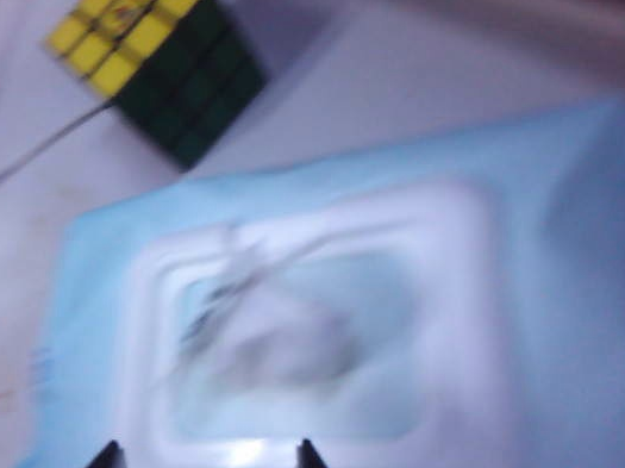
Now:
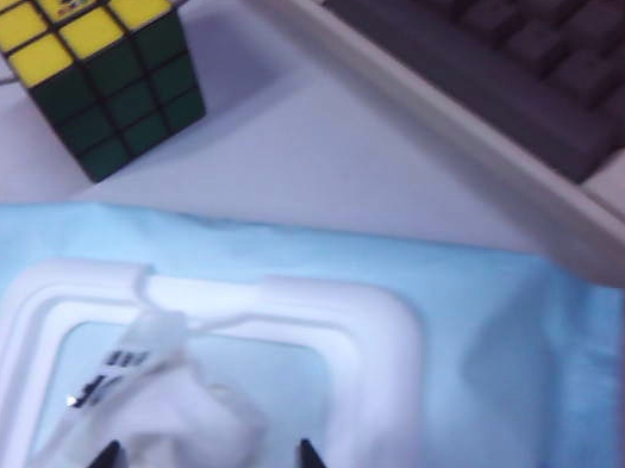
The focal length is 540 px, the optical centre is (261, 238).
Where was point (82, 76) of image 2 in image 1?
[152, 73]
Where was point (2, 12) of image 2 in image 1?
[76, 45]
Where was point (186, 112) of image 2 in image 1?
[249, 83]
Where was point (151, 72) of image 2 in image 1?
[208, 53]
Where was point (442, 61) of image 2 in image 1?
out of view
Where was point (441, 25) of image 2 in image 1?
out of view
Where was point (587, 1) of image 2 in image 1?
out of view
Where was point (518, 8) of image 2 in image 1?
out of view
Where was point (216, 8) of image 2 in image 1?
out of view
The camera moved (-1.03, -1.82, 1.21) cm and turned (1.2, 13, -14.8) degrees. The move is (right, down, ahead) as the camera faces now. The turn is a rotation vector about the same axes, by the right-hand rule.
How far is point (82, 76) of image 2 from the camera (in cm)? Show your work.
Same point in image 1: (152, 73)
Lens distortion: small
Without the rotation = (152, 73) rotated by (-1.2, -13, 14.8) degrees = (68, 35)
Parallax in y = 35 - 76 = -41 px
Pixels from centre = 35 - 238 = -203 px
Depth = (focal length · move down - pixels from centre · move ahead) / parallax = (540 · (-1.82) - (-203) · 1.21) / (-41) = (-982.8 - (-245.63)) / (-41) = -737.17 / (-41) = 18.0 cm
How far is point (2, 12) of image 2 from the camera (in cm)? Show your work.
Same point in image 1: (76, 45)
Lens distortion: small
Without the rotation = (76, 45) rotated by (-1.2, -13, 14.8) degrees = (-9, -22)
Parallax in y = -22 - 12 = -34 px
Pixels from centre = -22 - 238 = -260 px
Depth = (focal length · move down - pixels from centre · move ahead) / parallax = (540 · (-1.82) - (-260) · 1.21) / (-34) = (-982.8 - (-314.6)) / (-34) = -668.2 / (-34) = 19.7 cm
